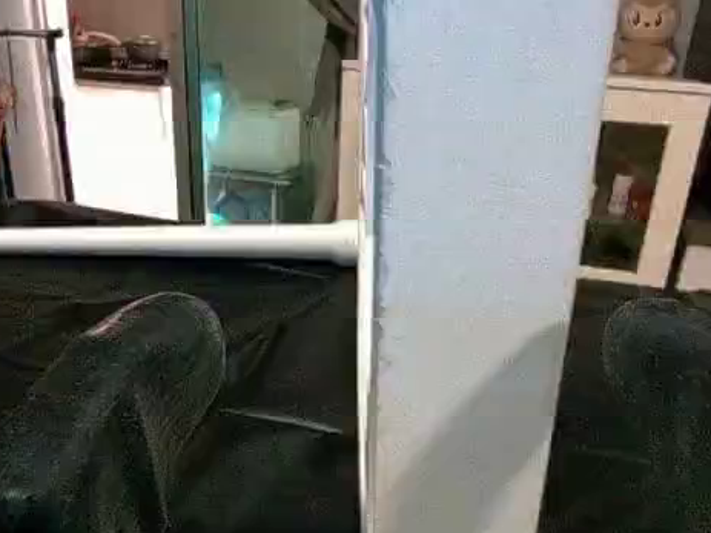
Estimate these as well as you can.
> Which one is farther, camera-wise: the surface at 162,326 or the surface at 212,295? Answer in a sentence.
The more distant is the surface at 212,295.
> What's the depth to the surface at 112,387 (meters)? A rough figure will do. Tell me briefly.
0.07 metres, roughly.
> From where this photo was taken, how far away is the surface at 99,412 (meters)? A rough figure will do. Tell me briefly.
About 0.07 metres from the camera.
